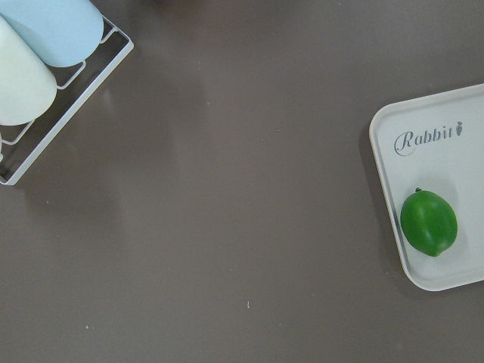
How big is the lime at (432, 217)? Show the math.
Physical span ≈ 5.8 cm
Endpoints: (408, 242), (447, 203)
Span in pixels = √((447 − 408)² + (242 − 203)²) = 55 px
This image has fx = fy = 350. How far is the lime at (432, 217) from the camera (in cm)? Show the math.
Depth = focal length × physical span ÷ span in pixels = 350 × 5.8 ÷ 55 = 36.9 cm
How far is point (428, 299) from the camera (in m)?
0.409
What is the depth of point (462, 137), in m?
0.422
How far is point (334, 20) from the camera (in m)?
0.434
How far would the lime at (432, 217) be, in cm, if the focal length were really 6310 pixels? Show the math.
Depth = focal length × physical span ÷ span in pixels = 6310 × 5.8 ÷ 55 = 665.4 cm
